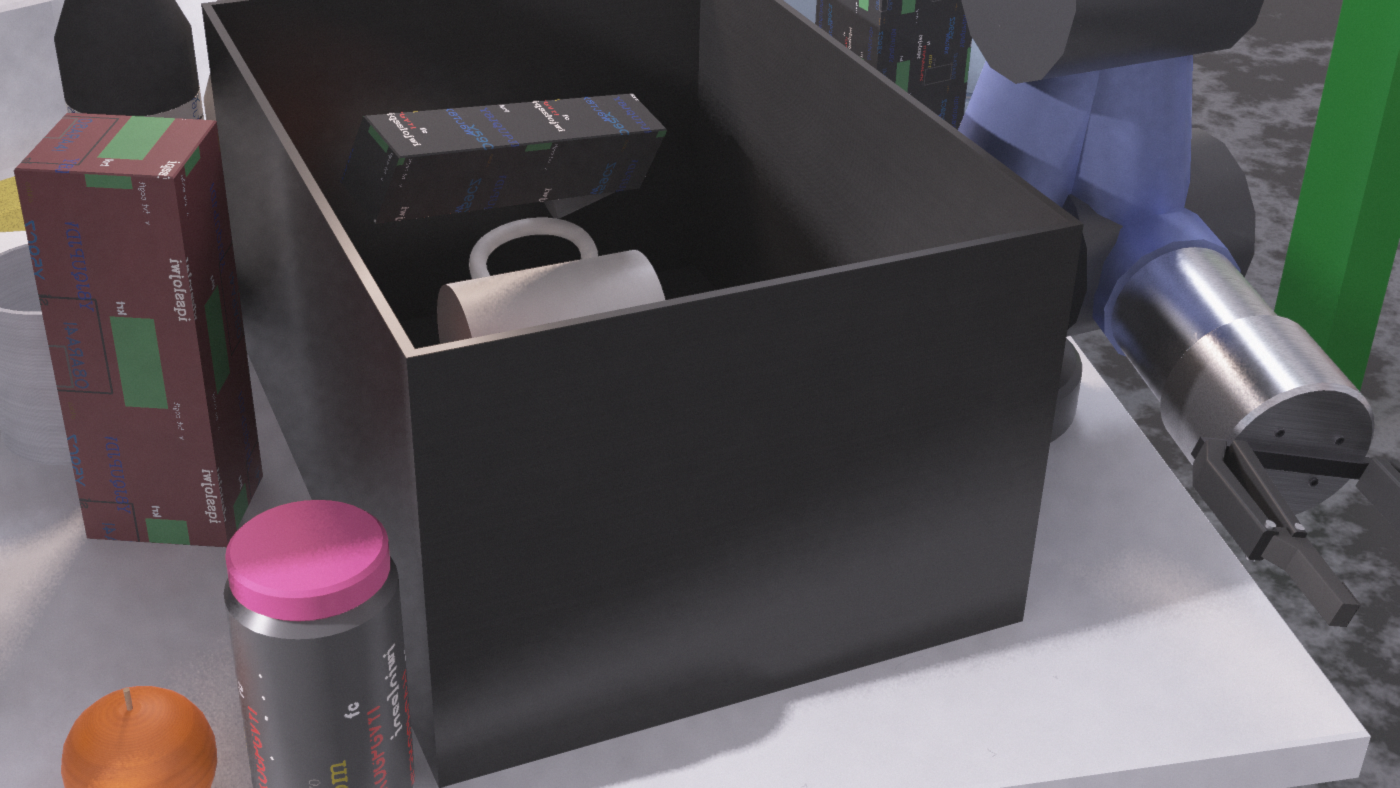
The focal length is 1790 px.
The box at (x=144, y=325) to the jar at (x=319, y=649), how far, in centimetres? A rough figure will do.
24 cm

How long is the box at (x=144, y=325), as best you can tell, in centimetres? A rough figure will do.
22 cm

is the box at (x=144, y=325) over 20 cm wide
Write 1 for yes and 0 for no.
0

